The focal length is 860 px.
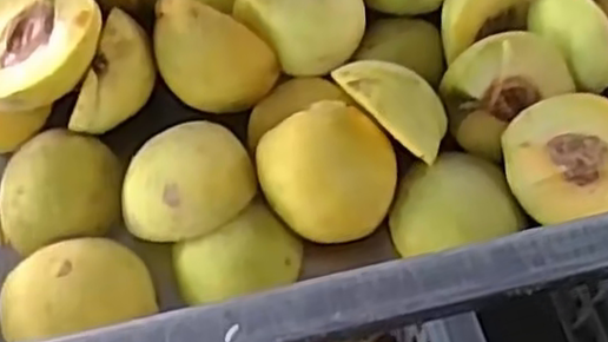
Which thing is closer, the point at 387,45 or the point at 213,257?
the point at 213,257

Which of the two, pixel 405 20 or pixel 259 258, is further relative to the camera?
pixel 405 20

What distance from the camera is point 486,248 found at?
1.064ft

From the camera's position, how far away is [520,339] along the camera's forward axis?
30.12 inches

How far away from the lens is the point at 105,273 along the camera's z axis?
1.182 ft

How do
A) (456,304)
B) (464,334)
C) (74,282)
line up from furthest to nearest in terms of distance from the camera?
(464,334), (74,282), (456,304)

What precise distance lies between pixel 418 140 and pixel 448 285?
0.227ft

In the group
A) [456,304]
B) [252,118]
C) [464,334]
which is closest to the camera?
[456,304]

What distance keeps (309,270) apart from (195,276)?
52 millimetres

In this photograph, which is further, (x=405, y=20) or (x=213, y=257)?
(x=405, y=20)

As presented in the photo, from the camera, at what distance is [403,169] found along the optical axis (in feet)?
1.25

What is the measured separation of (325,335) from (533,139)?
128 mm

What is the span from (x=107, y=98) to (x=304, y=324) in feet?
0.45

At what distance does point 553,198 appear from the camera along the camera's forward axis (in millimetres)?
363

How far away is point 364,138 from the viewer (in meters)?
0.36

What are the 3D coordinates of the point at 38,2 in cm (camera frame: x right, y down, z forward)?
(-11.6, -7.3, 37.7)

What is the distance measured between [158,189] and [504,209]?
0.15 metres

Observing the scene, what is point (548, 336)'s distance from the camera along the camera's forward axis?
755 millimetres

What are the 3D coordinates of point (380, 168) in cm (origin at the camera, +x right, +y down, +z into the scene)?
(3.3, -0.1, 36.7)

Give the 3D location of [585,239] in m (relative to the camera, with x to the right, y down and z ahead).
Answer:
(0.107, 0.026, 0.324)

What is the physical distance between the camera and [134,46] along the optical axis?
0.38 m

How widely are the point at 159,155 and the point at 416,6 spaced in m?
0.14

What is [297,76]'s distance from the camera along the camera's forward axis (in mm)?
397
